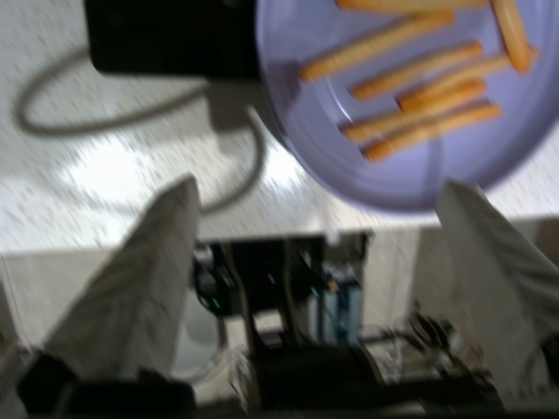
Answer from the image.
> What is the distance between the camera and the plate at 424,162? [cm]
About 24.4 cm
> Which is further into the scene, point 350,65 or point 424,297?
Point 424,297
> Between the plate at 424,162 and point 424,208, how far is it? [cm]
About 3.3 cm
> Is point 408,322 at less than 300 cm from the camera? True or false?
True
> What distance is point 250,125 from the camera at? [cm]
About 22.7 cm
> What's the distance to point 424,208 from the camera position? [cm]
About 23.2 cm
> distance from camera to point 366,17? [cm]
About 21.0 cm
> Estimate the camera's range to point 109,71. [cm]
About 19.8 cm
